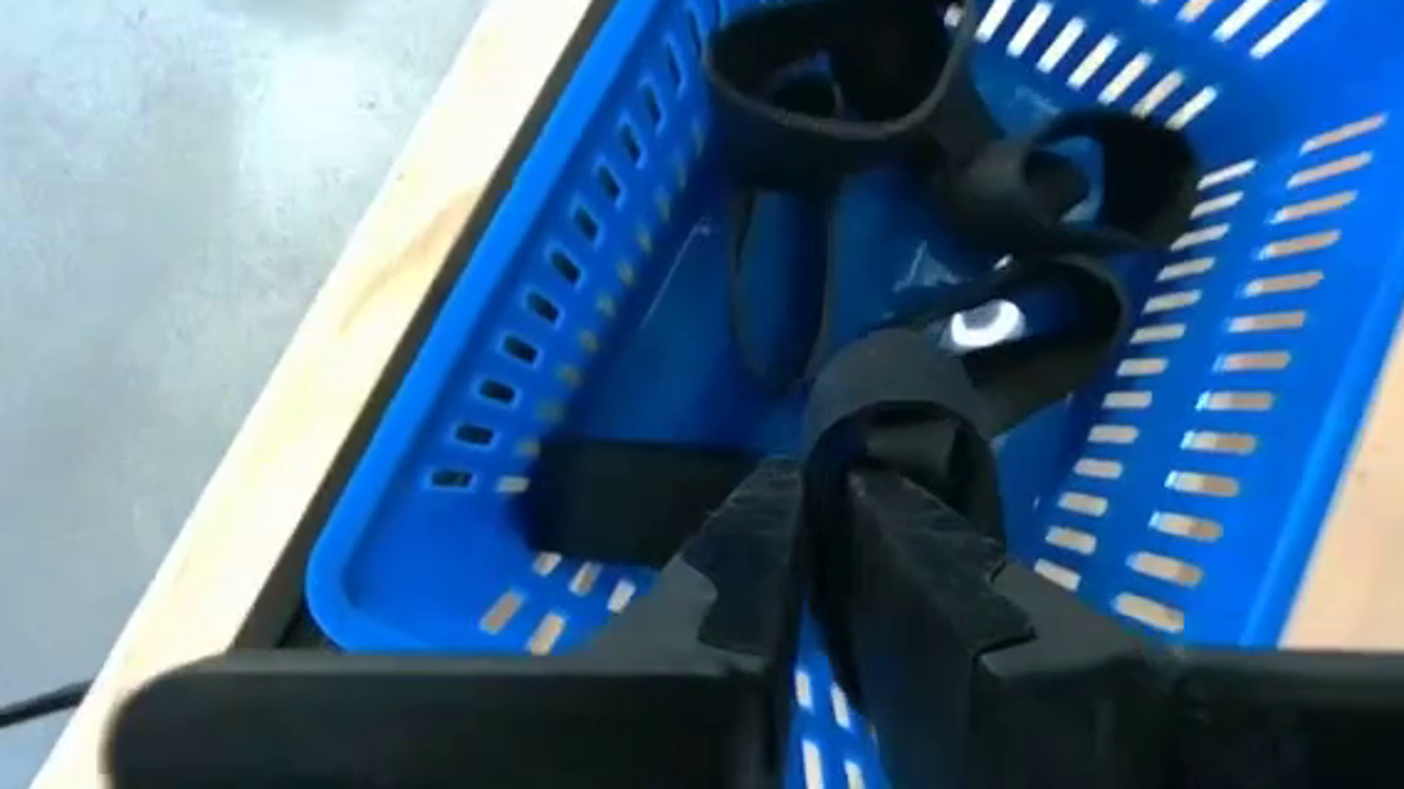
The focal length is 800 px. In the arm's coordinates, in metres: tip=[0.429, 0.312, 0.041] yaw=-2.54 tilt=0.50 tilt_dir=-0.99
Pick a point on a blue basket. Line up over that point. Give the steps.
Blue basket: at (1269, 23)
Spot straight below the gripper: (806, 491)
Offset right in the image ≈ 0.074 m
Offset up in the image ≈ 0.076 m
Image right, in the arm's axes = (cos(yaw), sin(yaw)) = (cos(-2.54), sin(-2.54)) = (-0.824, -0.566)
Image up, in the arm's axes = (-sin(yaw), cos(yaw)) = (0.566, -0.824)
Move = offset right * image right + offset up * image up = 0.074 * (-0.824, -0.566) + 0.076 * (0.566, -0.824) = (-0.018, -0.105) m
New position = tip + move = (0.429, 0.312) + (-0.018, -0.105) = (0.411, 0.207) m
Length of the move = sqrt((-0.018)^2 + (-0.105)^2) = 0.107 m
Lined up already (within 0.02 m)? 0.107 >= 0.02, so no
